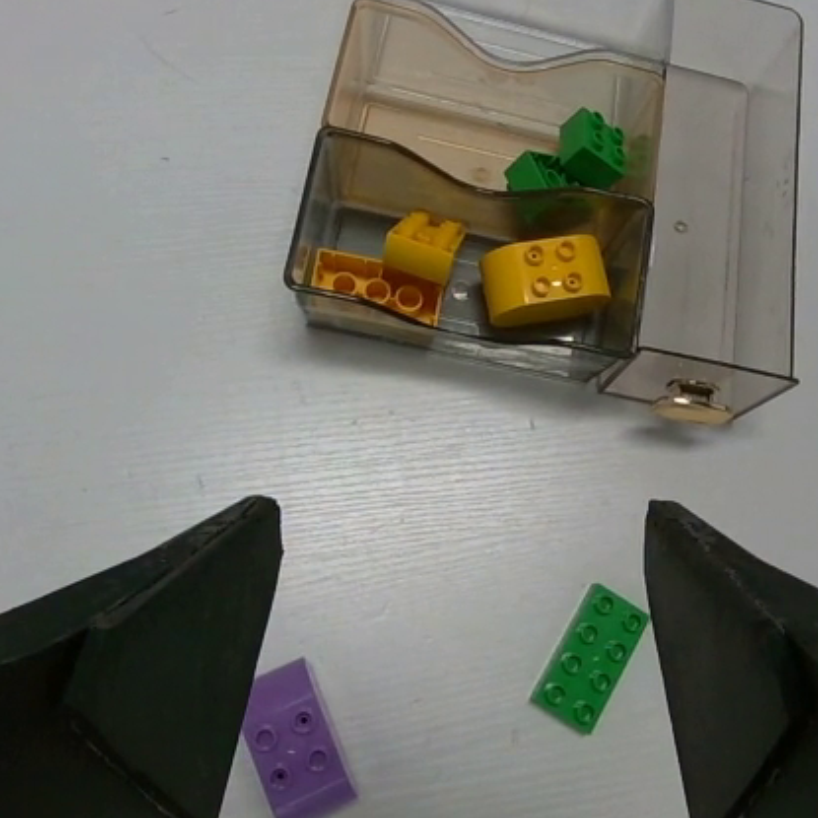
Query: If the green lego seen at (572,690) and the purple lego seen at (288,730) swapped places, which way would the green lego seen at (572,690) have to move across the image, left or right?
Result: left
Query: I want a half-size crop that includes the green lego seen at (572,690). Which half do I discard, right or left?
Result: left
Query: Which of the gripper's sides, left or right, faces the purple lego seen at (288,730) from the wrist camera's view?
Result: left
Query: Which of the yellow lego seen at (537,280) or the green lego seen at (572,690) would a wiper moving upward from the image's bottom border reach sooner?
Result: the green lego
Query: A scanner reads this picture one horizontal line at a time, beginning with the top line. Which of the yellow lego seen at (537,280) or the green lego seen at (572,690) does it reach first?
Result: the yellow lego
